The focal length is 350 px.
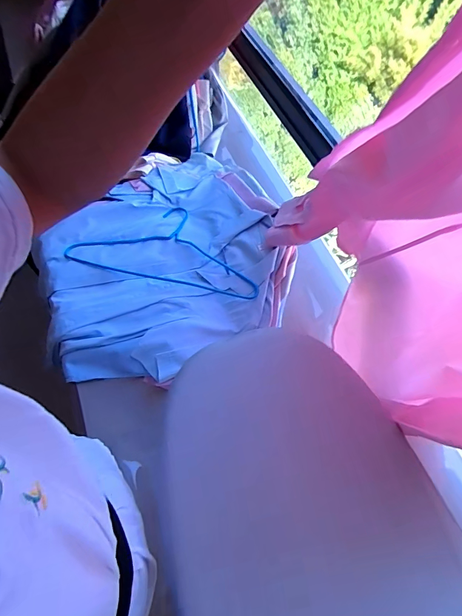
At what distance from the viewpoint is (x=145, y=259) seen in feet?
2.545

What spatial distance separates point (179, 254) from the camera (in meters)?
0.781

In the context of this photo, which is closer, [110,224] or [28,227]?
[28,227]

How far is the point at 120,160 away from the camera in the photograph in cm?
24.8

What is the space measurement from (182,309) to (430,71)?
0.517m

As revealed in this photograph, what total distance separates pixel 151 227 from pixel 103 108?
0.599 metres

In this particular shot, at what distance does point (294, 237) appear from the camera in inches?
26.39

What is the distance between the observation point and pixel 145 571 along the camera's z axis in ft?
1.359

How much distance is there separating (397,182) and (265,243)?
33.1 cm

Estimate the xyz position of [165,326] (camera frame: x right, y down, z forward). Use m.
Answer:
(-0.124, 0.035, 0.669)

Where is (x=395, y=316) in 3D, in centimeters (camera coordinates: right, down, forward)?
(25.3, 1.3, 54.5)

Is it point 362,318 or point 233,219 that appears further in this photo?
point 233,219

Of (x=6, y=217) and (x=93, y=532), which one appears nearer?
(x=6, y=217)

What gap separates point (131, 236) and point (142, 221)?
1.82 inches

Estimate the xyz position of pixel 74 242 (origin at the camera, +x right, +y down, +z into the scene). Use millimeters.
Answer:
(-349, -146, 787)

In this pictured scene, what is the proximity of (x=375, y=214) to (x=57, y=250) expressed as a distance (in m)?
0.655

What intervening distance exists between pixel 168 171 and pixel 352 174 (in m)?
0.535

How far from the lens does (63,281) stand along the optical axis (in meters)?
0.742

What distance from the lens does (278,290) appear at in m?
0.705

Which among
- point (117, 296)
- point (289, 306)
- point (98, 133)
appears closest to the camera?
point (98, 133)

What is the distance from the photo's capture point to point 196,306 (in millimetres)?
701

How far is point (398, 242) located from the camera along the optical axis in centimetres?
54.3

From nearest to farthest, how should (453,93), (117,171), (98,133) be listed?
(98,133), (117,171), (453,93)
